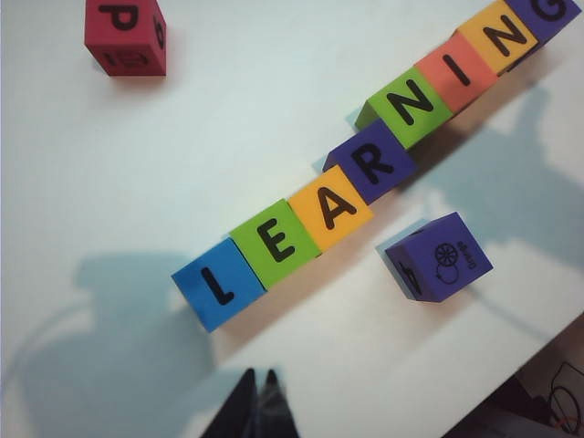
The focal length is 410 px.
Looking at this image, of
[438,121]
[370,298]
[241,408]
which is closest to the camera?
[241,408]

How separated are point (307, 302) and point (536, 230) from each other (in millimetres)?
214

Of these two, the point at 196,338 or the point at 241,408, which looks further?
the point at 196,338

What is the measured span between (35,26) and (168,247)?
234 millimetres

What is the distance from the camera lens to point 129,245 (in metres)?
0.35

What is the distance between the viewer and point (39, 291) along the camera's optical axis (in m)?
0.34

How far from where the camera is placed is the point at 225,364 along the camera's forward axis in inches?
13.32

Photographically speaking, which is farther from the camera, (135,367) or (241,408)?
(135,367)

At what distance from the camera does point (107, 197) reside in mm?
352

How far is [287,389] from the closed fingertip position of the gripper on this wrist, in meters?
0.26

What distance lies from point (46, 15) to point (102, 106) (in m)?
0.10

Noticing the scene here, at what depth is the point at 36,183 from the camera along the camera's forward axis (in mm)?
350

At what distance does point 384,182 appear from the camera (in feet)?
1.03

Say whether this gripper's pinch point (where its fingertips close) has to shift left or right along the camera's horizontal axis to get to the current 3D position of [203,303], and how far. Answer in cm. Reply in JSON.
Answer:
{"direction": "left", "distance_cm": 5.9}

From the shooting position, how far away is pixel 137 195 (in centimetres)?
35.3

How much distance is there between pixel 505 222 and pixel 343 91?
0.612ft

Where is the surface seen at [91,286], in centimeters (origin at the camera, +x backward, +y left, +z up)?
(-34.1, 17.0, -5.4)

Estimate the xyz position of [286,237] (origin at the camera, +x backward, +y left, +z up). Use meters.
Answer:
(-0.302, 0.009, -0.013)

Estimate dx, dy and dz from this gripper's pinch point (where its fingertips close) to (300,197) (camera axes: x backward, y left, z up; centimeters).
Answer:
(-21.3, -1.0, 5.5)

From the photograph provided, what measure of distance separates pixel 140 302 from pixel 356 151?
213 millimetres

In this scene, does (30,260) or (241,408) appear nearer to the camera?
(241,408)

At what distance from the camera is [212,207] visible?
1.166 feet

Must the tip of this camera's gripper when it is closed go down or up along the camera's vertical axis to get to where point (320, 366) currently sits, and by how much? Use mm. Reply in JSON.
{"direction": "down", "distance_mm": 83}

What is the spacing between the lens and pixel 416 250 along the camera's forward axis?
1.014ft

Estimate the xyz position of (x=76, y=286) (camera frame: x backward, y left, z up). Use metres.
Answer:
(-0.340, 0.182, -0.055)

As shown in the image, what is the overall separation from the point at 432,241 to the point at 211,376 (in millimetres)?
206

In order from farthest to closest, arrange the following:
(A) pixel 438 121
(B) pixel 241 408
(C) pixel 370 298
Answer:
1. (C) pixel 370 298
2. (A) pixel 438 121
3. (B) pixel 241 408
